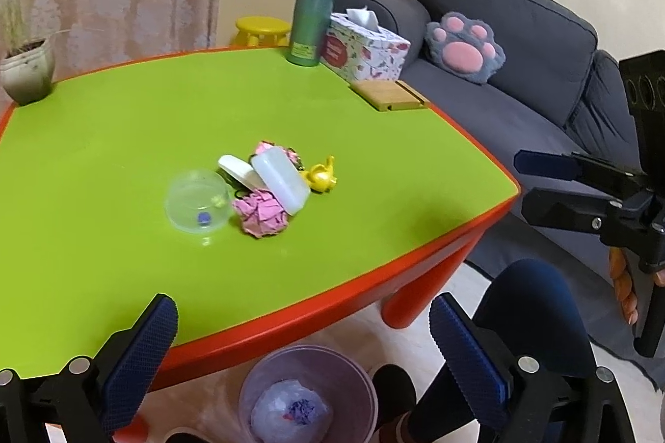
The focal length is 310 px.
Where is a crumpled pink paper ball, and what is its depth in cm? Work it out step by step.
Position in the image: (261, 212)
Edge pixels: (252, 191), (270, 235)
Apparent size = √((270 − 252)² + (235 − 191)²) = 48 px
True size ≈ 3.8 cm
Distance = focal length × true size / apparent size = 310 × 3.8 / 48 = 24.5 cm
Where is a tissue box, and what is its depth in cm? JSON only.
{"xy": [364, 47], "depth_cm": 45.2}
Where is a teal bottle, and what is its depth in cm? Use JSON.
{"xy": [308, 24], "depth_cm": 48.0}
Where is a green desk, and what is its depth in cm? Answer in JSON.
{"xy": [96, 174], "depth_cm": 26.8}
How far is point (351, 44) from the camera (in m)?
0.475
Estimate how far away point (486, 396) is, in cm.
6.3
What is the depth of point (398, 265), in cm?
26.5
